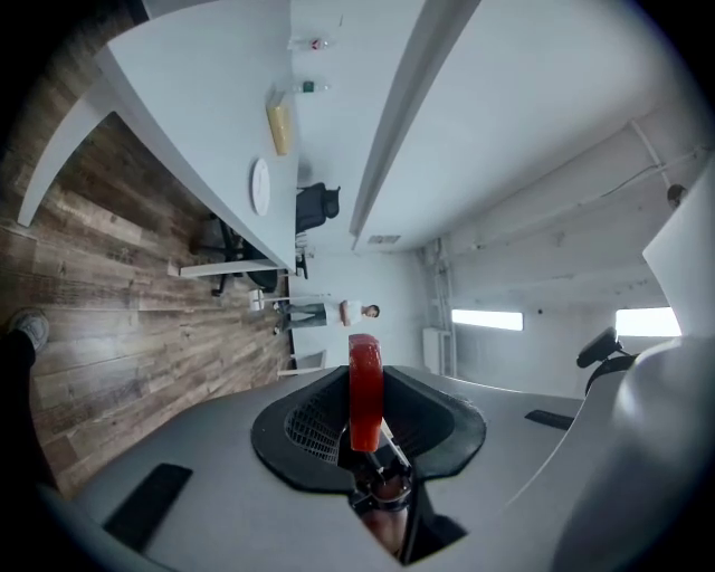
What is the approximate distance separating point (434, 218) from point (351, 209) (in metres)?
1.155

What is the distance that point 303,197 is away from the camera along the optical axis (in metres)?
1.209

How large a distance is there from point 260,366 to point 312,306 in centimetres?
115.4

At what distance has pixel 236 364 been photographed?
49.52 inches

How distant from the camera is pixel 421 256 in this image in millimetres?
3714

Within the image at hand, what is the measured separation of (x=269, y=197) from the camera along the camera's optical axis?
1.653 ft

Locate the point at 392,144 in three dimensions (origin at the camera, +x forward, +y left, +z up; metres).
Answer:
(1.117, -0.247, 1.134)

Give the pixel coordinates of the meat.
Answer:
(365,384)

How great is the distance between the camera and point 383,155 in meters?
1.242

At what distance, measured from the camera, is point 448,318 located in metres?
2.999

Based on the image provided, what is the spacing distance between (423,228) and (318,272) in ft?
6.874

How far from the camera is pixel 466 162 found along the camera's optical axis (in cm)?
110.5

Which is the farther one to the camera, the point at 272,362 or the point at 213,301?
the point at 272,362

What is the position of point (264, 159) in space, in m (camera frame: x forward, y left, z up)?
(0.417, 0.307, 0.400)

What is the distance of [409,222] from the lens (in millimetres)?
2318

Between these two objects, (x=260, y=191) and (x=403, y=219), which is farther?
(x=403, y=219)

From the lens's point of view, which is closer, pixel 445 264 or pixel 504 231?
pixel 504 231

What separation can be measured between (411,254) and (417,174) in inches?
98.86
